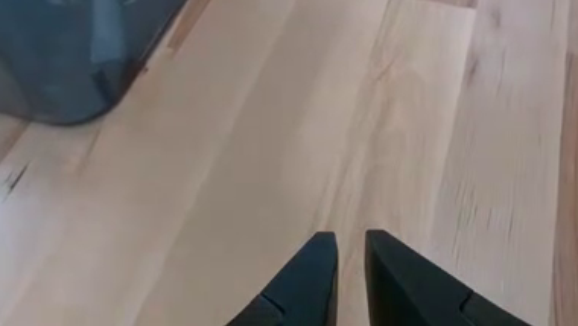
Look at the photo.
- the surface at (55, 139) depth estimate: 0.218 m
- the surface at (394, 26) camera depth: 0.243 m
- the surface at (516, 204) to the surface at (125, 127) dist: 0.165 m
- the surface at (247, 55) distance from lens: 0.238 m
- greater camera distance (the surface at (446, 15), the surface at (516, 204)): the surface at (446, 15)
